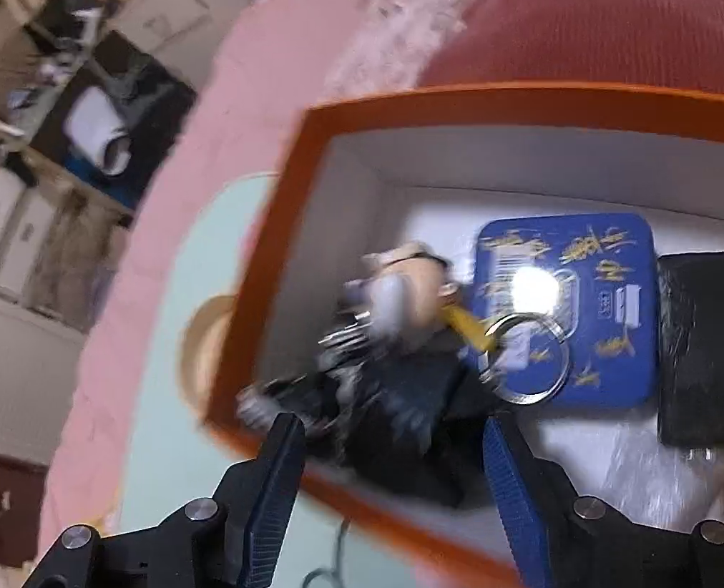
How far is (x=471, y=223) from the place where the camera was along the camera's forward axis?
172 millimetres

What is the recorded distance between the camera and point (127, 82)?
1440 millimetres

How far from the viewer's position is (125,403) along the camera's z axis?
2.321 ft

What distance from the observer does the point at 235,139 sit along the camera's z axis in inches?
31.35

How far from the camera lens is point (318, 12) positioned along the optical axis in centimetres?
85.4

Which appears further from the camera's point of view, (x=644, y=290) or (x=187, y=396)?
(x=187, y=396)

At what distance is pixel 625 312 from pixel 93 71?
2.034 metres

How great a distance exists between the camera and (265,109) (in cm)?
77.8

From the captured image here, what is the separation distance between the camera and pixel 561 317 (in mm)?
128

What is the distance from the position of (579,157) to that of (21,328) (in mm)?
1974

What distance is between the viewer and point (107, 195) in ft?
5.309

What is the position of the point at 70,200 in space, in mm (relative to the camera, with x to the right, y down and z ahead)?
(-1241, -403, 1554)

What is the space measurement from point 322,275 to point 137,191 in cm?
176.0

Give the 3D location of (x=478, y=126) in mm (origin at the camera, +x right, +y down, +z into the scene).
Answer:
(38, -56, 136)

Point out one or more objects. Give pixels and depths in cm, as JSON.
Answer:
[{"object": "open orange cardboard box", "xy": [593, 110], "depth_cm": 10.8}, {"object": "blue tin", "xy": [593, 317], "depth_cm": 12.3}, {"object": "dark figurine keychain", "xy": [393, 389], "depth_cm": 13.5}]

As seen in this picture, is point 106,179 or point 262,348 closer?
point 262,348

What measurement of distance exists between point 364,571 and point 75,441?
0.879 metres

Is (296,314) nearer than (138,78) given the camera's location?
Yes
